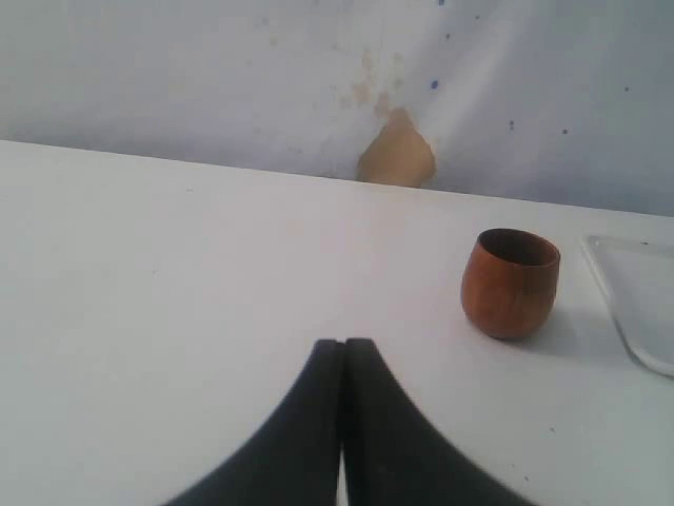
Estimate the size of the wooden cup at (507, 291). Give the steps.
True size ~ 8.1 cm
Opposite edges: (492, 336), (527, 232)
Size in pixels = sqrt((527 - 492)**2 + (336 - 232)**2) = 110 px
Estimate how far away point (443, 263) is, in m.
0.47
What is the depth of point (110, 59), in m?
0.61
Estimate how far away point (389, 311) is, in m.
0.39
